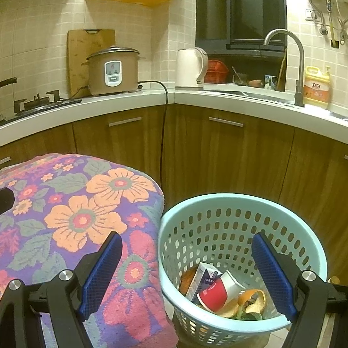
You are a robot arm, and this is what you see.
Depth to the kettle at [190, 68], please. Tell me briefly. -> Depth: 923 millimetres.
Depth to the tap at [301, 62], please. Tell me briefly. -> Depth: 695 millimetres.
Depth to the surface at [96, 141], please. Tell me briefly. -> Depth: 655 millimetres.
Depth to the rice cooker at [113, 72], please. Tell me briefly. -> Depth: 796 millimetres.
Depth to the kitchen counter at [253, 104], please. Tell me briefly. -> Depth: 580 millimetres.
